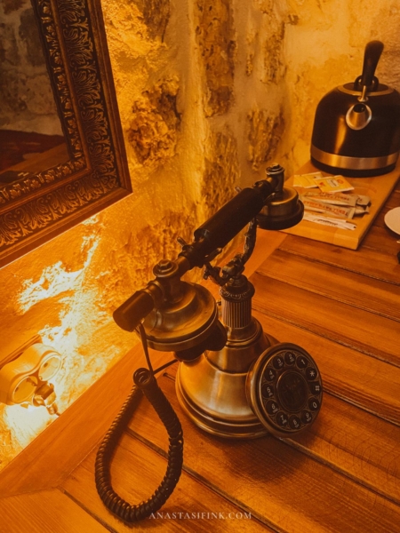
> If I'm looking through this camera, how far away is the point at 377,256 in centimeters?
79.2
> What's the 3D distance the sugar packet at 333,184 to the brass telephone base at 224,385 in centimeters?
47.2
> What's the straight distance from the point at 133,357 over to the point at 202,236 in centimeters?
25.7
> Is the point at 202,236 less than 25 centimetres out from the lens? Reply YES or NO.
NO
